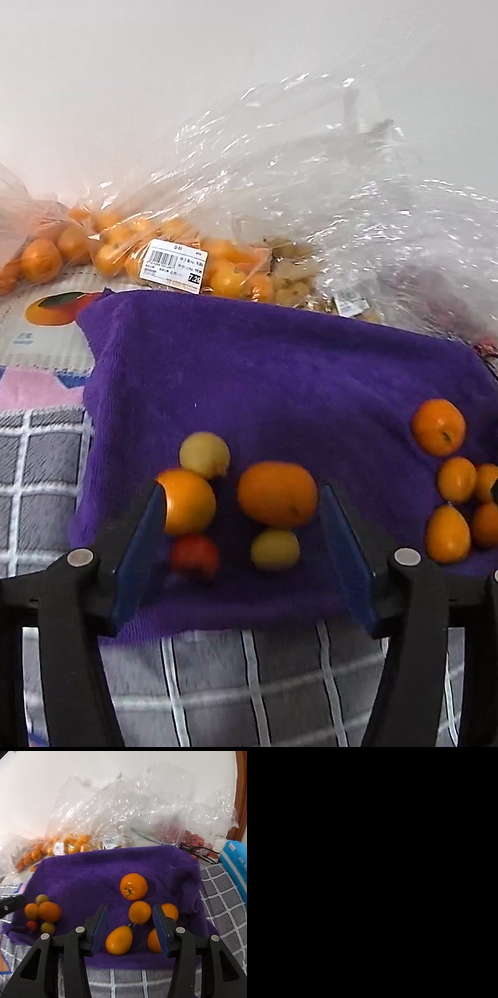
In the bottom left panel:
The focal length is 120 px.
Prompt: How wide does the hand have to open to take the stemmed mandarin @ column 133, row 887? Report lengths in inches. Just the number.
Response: 1.7

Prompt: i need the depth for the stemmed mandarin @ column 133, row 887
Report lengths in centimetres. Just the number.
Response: 17.5

